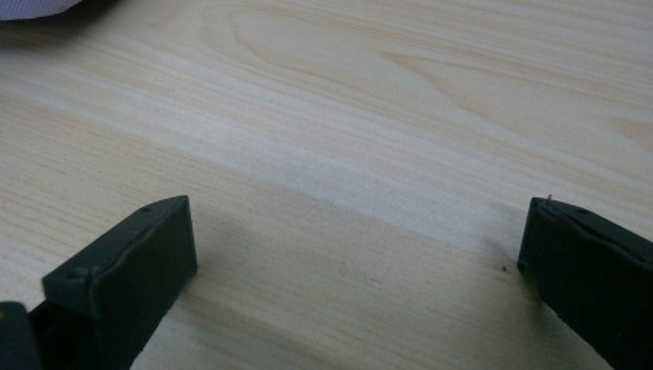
Can you see whether the surface at 170,23 or the surface at 428,153 is farther from the camera?
Answer:
The surface at 170,23
distance camera the surface at 111,23
Answer:
About 14.7 cm
Range to the surface at 613,154?
Answer:
About 11.8 cm
How much extra distance from the camera does the surface at 522,108 have compared with the surface at 39,265?
Answer:
About 2.9 cm
How far does the surface at 481,144 lie from the point of view of this shot?
Answer:
About 12.0 cm
